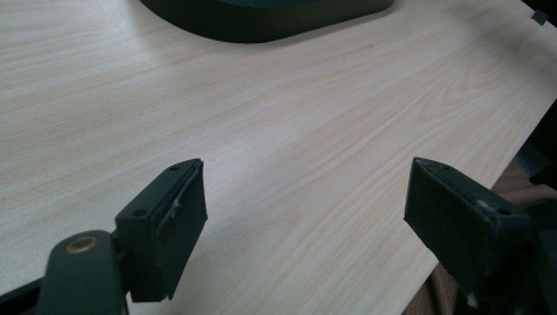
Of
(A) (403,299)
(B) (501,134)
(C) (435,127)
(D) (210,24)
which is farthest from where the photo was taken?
(B) (501,134)

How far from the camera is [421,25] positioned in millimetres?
306

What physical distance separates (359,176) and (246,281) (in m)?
0.093

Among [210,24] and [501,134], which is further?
[501,134]

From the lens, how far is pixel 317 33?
239 mm

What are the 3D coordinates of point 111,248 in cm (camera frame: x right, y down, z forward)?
(-3.5, 2.0, 6.0)

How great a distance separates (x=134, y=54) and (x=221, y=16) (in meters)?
0.059

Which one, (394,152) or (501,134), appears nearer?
(394,152)

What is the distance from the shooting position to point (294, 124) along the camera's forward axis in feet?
0.599

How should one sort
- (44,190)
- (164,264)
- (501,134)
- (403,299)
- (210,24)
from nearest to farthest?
(164,264) < (44,190) < (403,299) < (210,24) < (501,134)

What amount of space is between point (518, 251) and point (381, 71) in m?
0.202

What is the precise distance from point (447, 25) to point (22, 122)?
39.5 cm

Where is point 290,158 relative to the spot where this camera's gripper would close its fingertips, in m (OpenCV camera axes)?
(-0.003, -0.006, 0.056)

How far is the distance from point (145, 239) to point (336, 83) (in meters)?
0.184

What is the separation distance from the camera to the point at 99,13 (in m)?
0.179

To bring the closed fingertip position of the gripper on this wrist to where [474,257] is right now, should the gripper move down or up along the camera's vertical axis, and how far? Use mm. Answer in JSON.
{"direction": "down", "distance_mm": 18}

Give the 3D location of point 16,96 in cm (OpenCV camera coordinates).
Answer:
(-12.7, -3.0, 13.8)

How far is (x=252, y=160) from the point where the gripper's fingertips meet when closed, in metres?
0.054

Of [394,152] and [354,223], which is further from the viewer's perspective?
[394,152]

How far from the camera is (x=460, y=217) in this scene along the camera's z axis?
0.073m

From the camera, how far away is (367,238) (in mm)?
157

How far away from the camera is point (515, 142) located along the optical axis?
248mm

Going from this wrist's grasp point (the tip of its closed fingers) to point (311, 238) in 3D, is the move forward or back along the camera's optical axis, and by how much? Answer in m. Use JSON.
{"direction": "forward", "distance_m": 0.035}

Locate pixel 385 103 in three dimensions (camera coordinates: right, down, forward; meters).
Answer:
(0.084, -0.042, 0.221)

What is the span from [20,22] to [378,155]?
0.746ft

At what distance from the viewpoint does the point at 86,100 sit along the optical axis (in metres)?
0.148

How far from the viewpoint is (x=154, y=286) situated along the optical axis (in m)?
0.068
